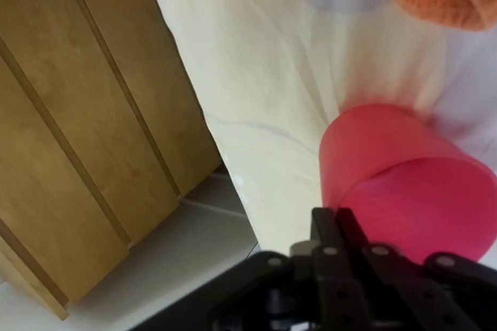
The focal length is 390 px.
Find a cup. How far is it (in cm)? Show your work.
Position in the image: (374, 139)
Opposite edges: (326, 129), (489, 247)
Size in pixels = sqrt((489 - 326)^2 + (247 - 129)^2) = 201 px
True size: about 9.7 cm
Depth = focal length * true size / size in pixels = 390 * 9.7 / 201 = 18.8 cm
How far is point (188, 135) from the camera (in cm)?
132.9
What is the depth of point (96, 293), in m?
1.196
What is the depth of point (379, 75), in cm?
19.9
